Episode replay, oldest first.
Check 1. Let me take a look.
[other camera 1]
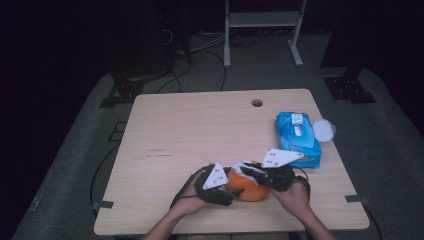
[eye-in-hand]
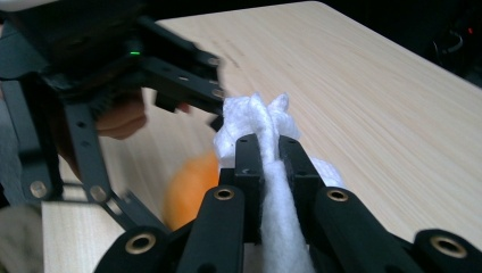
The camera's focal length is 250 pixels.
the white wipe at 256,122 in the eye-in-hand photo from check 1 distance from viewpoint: 4.7 inches
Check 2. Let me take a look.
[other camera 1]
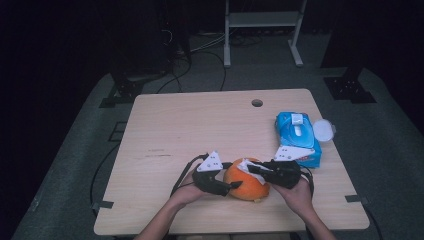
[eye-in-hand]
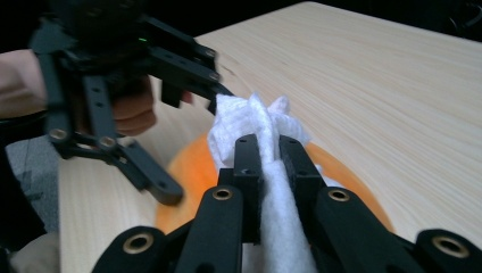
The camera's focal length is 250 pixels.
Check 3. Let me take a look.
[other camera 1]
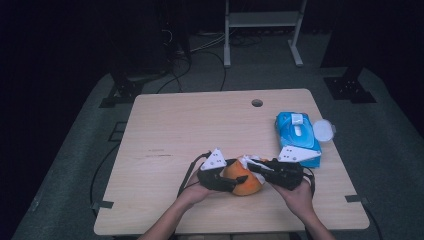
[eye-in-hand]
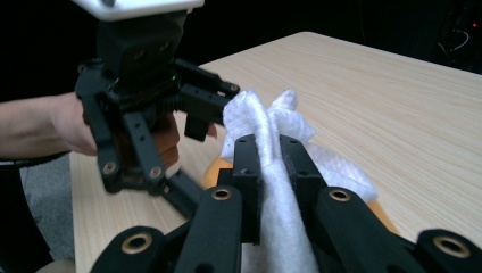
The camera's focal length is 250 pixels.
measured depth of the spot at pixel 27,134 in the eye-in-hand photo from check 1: 4.2 inches
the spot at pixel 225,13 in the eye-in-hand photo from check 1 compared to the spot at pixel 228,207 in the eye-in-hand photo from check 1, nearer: the spot at pixel 228,207 in the eye-in-hand photo from check 1
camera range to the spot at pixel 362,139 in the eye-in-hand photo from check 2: 10.3 inches
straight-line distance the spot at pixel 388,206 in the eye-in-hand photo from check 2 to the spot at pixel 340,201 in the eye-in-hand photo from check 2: 6.8 inches
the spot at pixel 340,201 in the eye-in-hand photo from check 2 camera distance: 2.5 inches
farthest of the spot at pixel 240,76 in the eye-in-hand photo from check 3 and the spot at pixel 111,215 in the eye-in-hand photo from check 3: the spot at pixel 240,76 in the eye-in-hand photo from check 3
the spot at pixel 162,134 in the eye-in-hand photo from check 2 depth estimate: 12.1 inches
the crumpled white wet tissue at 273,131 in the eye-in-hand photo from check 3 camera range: 4.1 inches
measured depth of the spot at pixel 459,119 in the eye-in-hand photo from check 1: 13.3 inches
